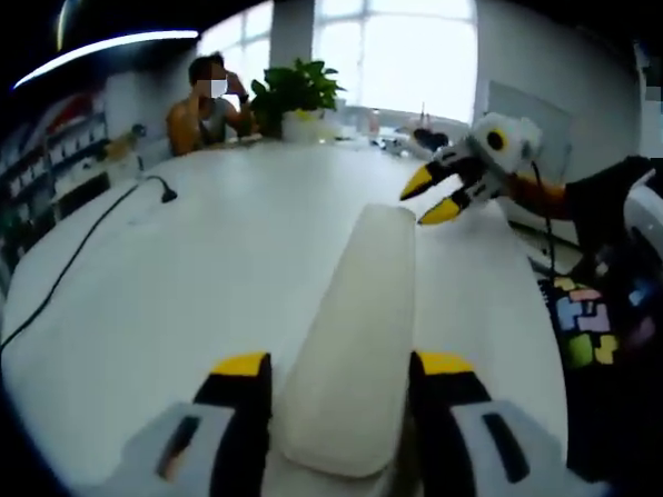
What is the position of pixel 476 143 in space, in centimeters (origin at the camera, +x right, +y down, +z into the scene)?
(17.7, -13.0, 22.4)

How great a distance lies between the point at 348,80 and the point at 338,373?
2681mm

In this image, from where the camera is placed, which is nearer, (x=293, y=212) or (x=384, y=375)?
(x=384, y=375)

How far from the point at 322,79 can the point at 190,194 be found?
70.9 centimetres

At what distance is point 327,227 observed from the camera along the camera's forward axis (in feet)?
0.90

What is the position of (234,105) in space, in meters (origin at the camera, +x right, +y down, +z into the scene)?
(-0.578, -0.836, 1.088)

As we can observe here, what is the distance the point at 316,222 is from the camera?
283mm

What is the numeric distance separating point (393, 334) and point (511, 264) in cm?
20.6

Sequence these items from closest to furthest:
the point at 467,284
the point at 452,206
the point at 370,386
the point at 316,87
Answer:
the point at 370,386 < the point at 467,284 < the point at 452,206 < the point at 316,87

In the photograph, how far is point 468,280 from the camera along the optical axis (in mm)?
194

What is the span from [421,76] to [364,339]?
251.4cm

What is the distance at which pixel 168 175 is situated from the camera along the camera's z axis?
56.4cm

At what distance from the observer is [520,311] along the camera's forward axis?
0.15 meters

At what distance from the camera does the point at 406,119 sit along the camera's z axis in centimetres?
200.6

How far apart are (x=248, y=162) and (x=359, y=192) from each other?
1.204ft

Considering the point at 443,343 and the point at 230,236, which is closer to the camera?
the point at 443,343

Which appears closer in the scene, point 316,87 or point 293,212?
point 293,212

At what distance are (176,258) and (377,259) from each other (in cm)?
21.5

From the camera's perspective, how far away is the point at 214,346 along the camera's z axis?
0.451ft

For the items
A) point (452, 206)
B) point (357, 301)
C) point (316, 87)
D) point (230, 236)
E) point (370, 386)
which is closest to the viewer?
point (370, 386)

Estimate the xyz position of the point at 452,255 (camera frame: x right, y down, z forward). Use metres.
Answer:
(0.131, 0.007, 0.229)

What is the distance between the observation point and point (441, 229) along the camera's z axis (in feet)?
0.91

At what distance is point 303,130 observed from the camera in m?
0.79
